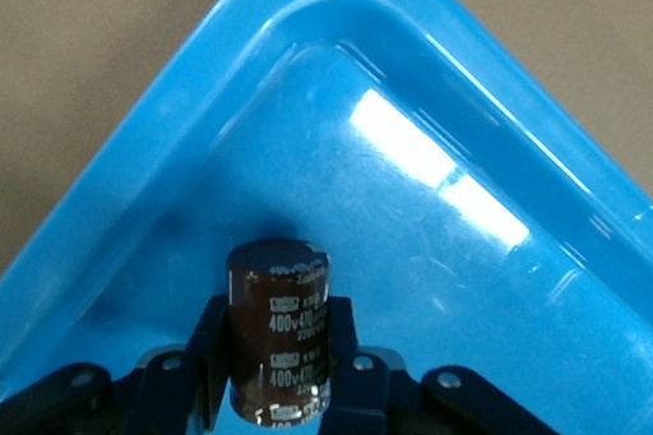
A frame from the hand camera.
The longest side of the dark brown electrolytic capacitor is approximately 0.049 m.
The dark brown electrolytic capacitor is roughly 0.025 m across.
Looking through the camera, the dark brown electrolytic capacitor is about 0.124 m away.
